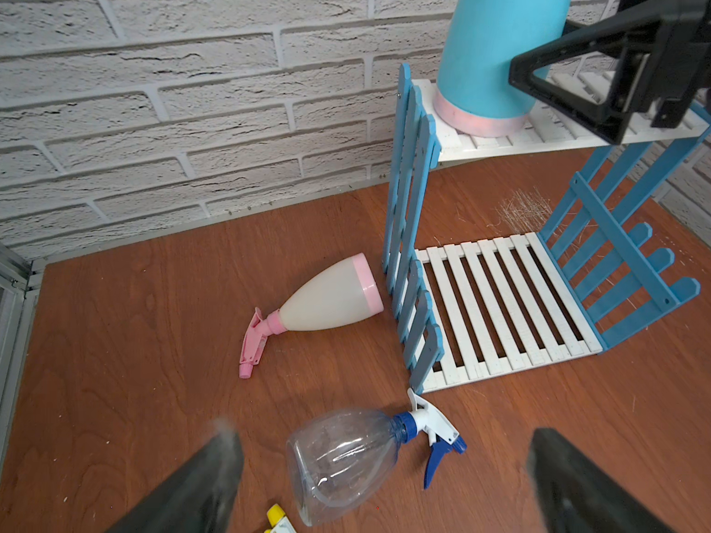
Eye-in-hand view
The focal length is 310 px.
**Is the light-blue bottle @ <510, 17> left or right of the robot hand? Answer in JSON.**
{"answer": "right"}

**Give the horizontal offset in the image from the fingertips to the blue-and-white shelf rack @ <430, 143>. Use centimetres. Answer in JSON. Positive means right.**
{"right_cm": 3.3}

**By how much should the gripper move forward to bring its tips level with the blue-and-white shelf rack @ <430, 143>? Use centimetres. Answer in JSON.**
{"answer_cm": 19.6}

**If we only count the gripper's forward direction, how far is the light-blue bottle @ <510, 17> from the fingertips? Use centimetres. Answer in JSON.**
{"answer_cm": 18.3}

